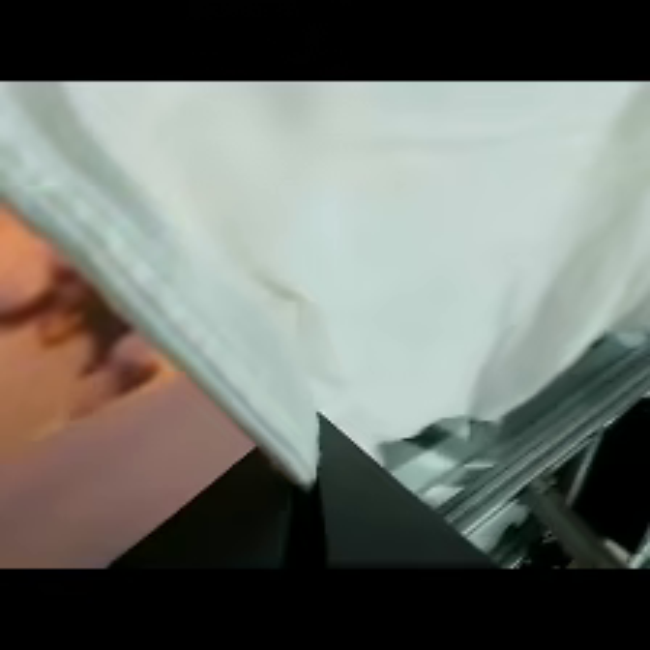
The point at (532,428) — depth in cm? Digits only.
57.0

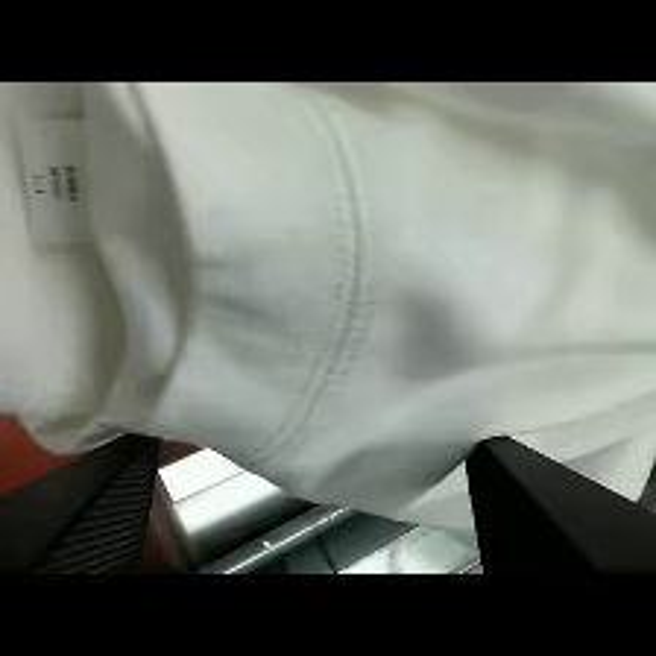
The point at (347,528) — depth in cm? Digits only.
27.4

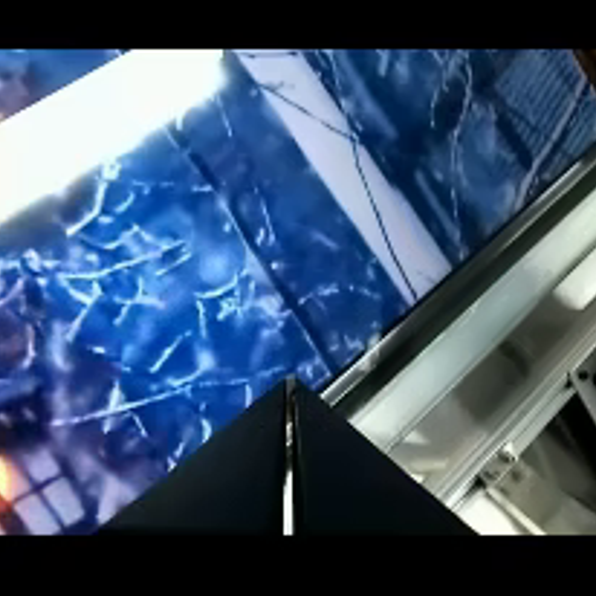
The point at (70,279) — depth in cm? Digits only.
46.0

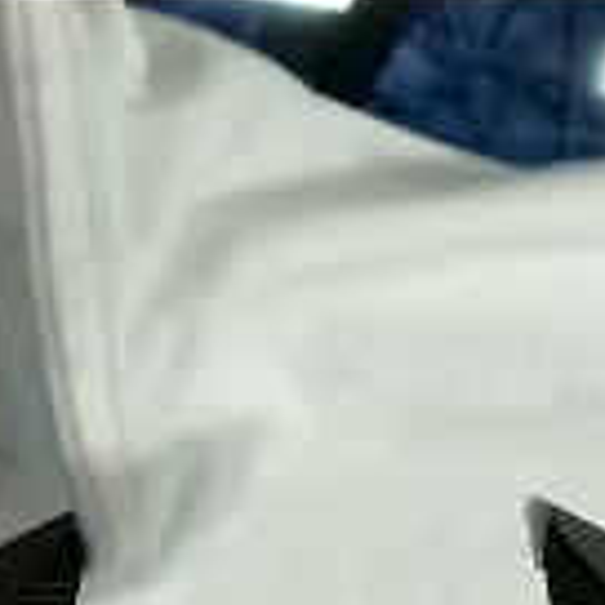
The point at (144,144) — depth in cm? Digits only.
24.0

